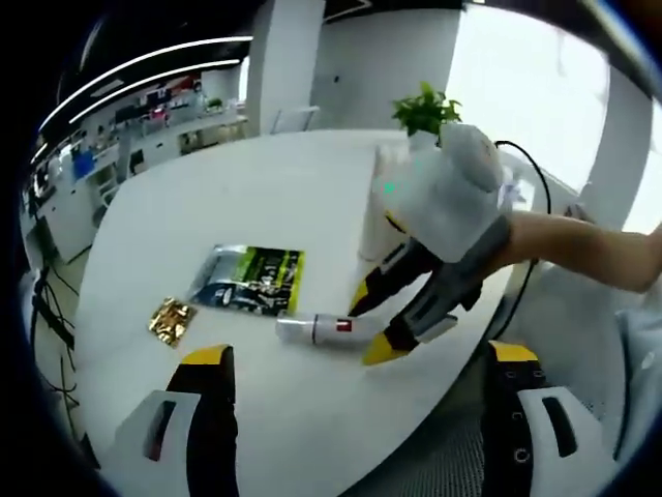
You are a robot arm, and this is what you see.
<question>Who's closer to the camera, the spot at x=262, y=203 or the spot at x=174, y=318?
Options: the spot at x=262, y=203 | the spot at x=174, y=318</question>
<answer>the spot at x=174, y=318</answer>
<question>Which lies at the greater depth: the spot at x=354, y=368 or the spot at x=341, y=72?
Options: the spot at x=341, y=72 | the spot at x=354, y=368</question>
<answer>the spot at x=341, y=72</answer>
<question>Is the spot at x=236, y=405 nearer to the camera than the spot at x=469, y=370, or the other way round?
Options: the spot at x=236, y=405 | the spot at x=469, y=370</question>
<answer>the spot at x=236, y=405</answer>
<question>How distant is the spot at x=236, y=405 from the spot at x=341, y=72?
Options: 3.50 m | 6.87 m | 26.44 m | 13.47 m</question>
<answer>3.50 m</answer>
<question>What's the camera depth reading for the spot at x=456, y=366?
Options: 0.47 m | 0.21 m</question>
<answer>0.21 m</answer>
